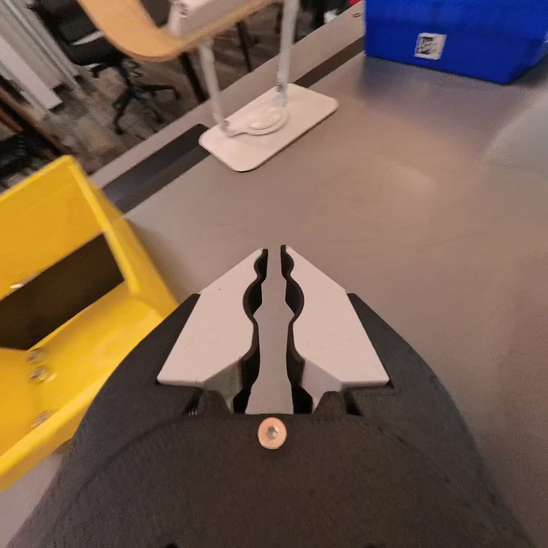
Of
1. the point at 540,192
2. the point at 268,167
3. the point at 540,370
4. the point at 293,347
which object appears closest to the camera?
the point at 293,347

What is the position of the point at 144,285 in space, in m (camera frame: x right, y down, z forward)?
(-0.112, 0.010, 0.199)

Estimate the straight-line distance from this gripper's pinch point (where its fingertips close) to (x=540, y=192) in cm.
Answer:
31.4

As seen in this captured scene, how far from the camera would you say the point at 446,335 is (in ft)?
0.677

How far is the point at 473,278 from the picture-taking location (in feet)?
0.734

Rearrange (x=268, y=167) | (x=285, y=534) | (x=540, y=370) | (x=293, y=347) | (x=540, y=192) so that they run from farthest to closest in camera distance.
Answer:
(x=268, y=167)
(x=540, y=192)
(x=540, y=370)
(x=293, y=347)
(x=285, y=534)

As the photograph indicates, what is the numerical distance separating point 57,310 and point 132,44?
12.35 inches

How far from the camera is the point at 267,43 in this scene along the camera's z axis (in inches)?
93.70

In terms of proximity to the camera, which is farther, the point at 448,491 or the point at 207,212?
the point at 207,212

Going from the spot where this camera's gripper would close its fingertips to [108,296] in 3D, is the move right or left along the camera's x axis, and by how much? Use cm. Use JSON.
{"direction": "left", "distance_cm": 22.3}

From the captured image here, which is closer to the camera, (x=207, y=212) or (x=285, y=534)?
(x=285, y=534)

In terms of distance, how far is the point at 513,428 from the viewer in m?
0.169

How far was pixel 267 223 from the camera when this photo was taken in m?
0.315

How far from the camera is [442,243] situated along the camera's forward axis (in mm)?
247

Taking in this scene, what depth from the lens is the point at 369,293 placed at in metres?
0.240

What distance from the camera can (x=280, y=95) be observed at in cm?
44.5

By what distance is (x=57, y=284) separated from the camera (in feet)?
0.864

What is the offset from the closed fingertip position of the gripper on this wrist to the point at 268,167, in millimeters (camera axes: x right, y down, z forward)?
(-9, -155, 217)

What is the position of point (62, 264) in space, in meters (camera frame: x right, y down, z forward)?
(-0.232, -0.010, 0.252)

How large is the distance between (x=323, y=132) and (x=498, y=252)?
0.972 feet

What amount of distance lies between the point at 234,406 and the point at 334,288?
0.179 m

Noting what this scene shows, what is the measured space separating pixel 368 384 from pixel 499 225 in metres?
0.290

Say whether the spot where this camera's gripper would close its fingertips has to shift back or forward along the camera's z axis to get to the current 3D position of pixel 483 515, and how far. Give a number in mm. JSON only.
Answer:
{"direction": "back", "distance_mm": 110}

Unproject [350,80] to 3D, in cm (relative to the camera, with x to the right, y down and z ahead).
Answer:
(14.4, -36.5, 43.4)

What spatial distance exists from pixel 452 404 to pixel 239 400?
19.8 cm

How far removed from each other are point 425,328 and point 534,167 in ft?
0.796

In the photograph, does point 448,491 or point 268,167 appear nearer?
point 448,491
